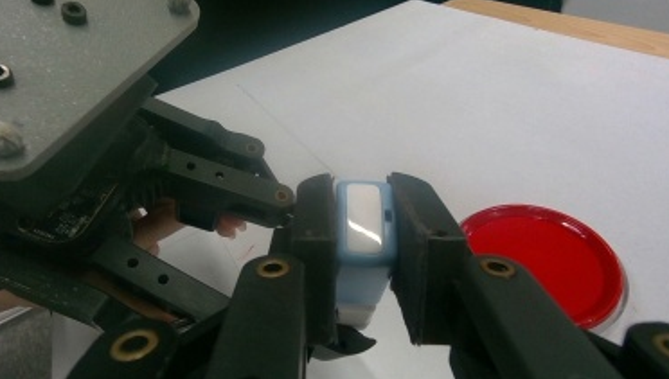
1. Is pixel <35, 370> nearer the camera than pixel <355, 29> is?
no
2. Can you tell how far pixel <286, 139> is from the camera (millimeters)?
333 mm
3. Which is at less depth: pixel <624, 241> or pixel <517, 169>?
pixel <624, 241>
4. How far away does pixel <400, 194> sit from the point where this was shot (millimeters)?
90 mm
